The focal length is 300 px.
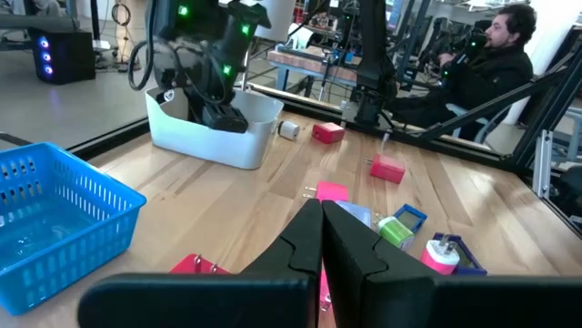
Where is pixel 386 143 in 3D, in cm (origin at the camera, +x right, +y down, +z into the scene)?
(22.9, -5.8, 72.6)

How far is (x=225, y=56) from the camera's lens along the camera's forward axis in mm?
392

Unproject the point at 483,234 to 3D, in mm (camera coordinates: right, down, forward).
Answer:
(275, 97, 421)

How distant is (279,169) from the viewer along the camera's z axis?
19.16 inches

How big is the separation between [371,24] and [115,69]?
400.4 centimetres

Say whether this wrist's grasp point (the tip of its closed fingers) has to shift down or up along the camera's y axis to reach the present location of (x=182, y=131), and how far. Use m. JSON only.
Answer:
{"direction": "up", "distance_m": 0.073}

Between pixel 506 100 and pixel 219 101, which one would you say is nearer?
pixel 219 101

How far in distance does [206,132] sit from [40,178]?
0.668 ft

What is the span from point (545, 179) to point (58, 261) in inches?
33.88

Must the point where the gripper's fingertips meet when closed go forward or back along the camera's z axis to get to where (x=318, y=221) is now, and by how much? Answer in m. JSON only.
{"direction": "back", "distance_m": 0.023}

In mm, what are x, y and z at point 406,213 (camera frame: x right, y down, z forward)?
(163, 67, 420)

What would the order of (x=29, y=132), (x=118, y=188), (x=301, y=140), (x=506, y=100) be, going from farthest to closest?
(x=29, y=132) > (x=506, y=100) > (x=301, y=140) > (x=118, y=188)

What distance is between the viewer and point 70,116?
2451mm

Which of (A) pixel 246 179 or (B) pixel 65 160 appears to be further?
(A) pixel 246 179

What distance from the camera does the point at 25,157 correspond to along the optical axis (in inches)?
11.70

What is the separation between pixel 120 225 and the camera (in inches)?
9.97

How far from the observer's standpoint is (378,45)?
0.617 metres

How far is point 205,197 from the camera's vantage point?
37.9cm

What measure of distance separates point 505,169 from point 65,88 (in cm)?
372.9

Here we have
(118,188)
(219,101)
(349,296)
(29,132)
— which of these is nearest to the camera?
(349,296)

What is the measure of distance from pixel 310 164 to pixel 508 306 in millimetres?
486

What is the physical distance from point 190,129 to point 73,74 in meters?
3.593

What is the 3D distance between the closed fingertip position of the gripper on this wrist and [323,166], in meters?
0.416

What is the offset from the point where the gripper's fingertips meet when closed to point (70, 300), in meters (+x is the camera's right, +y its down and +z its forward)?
(-0.183, 0.084, 0.117)

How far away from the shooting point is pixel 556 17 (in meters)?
3.636

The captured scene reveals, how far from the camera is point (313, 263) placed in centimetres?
6.3
